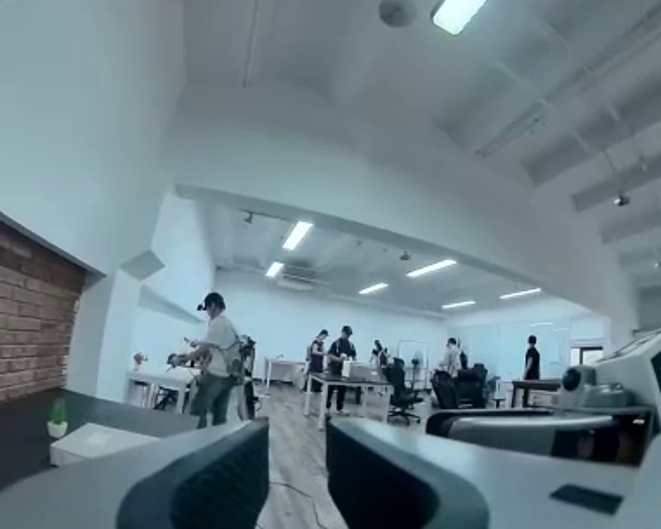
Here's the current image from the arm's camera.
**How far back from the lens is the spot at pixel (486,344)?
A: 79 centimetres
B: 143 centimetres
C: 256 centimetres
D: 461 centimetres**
D

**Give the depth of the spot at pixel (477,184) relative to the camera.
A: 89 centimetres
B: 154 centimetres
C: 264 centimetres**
C

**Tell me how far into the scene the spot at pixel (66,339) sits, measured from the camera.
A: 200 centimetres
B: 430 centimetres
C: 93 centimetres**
C

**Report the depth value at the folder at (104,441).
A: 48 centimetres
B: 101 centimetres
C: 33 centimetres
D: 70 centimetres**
A

